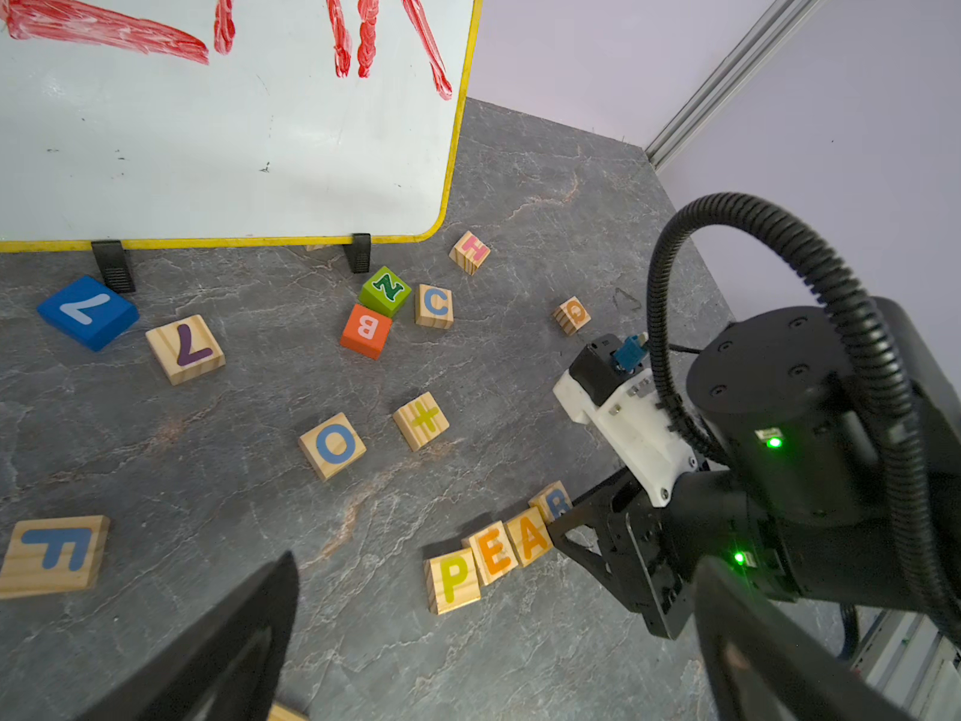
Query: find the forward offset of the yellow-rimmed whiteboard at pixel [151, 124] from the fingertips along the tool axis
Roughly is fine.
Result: About 8 inches
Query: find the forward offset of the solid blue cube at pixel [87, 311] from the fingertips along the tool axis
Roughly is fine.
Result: About 6 inches
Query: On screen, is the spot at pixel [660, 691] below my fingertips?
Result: Yep
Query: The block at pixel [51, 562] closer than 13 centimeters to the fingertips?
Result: Nope
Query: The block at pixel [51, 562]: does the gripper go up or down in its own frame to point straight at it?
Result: Down
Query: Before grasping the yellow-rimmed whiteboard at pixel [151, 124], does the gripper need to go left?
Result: Yep
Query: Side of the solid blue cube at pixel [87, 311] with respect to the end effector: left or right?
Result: Left
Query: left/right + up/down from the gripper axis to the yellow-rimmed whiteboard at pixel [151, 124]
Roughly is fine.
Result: 7 inches left / 4 inches up
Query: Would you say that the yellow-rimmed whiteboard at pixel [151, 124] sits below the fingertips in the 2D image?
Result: Nope
